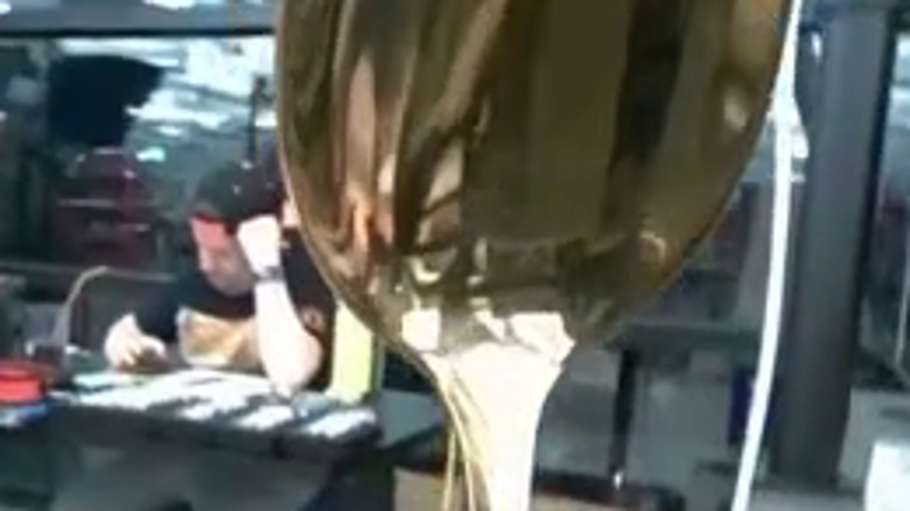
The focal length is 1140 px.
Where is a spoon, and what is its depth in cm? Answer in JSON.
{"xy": [530, 33], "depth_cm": 10.1}
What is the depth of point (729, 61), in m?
0.106
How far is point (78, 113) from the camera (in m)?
3.723
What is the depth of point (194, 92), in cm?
362.6
